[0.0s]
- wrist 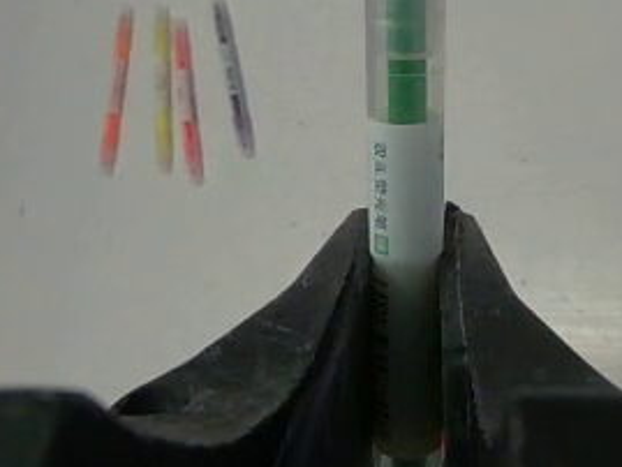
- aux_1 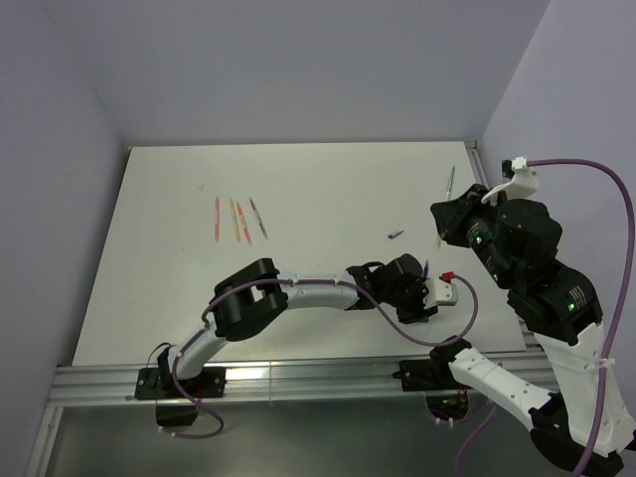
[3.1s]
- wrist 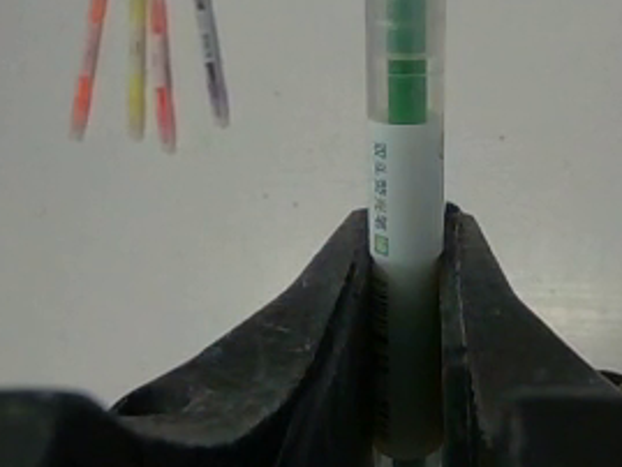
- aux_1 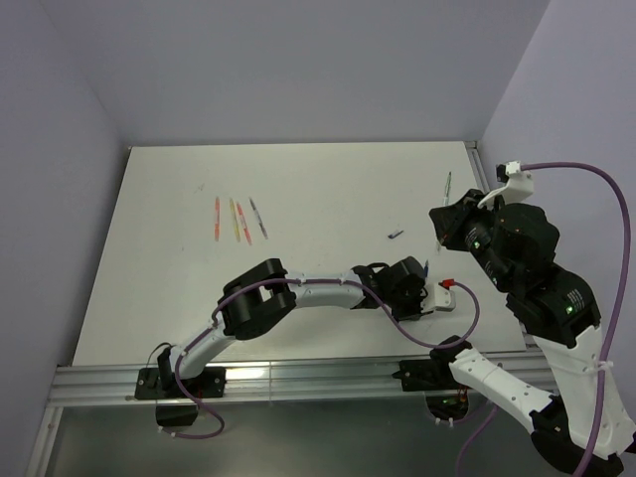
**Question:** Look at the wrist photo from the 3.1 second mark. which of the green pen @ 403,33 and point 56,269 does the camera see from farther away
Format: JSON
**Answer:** {"result": "point 56,269"}

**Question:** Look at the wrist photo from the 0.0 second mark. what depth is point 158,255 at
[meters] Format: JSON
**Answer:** {"result_m": 0.712}

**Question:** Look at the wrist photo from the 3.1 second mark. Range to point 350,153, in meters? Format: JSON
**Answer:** {"result_m": 0.615}

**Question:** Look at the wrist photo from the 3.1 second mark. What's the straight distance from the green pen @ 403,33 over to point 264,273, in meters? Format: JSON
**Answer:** {"result_m": 0.524}

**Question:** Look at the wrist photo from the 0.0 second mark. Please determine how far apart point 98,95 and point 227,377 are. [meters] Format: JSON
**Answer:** {"result_m": 0.742}

